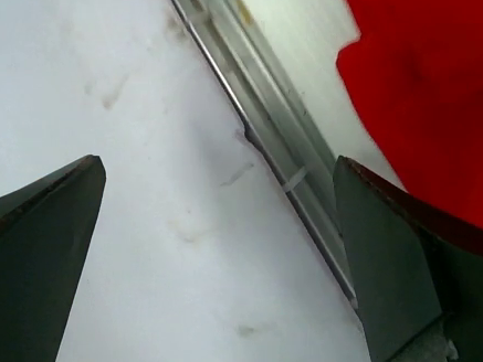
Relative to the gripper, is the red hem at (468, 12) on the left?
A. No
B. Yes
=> A. No
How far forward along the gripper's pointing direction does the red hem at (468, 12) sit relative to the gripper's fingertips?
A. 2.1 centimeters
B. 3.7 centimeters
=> B. 3.7 centimeters
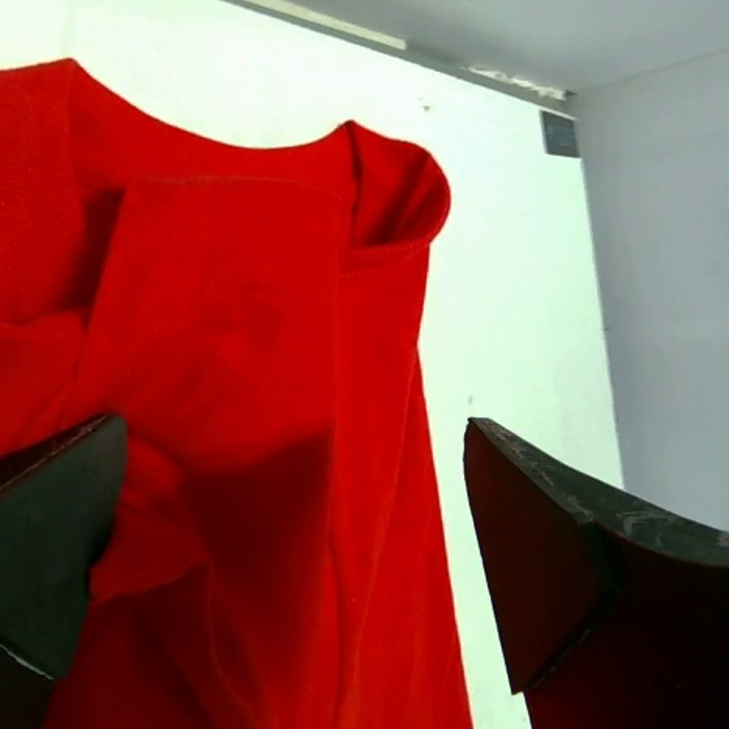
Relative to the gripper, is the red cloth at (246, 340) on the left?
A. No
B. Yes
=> B. Yes
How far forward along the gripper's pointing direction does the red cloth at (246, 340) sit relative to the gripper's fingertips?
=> 2.4 centimeters
